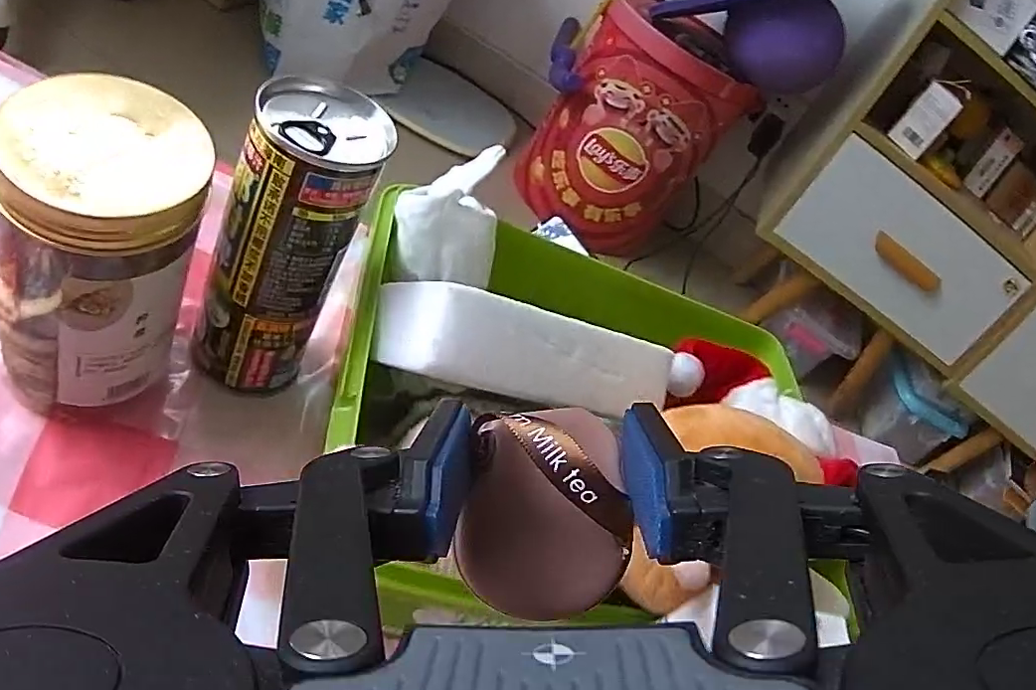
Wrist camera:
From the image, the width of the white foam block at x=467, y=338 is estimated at 1.2 inches.
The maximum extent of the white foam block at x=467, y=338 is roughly 4.3 inches.
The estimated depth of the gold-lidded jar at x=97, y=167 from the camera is 8.1 inches.
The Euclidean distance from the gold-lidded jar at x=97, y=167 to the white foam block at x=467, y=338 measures 5.2 inches.
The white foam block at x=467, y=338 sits 9.3 inches from the camera.
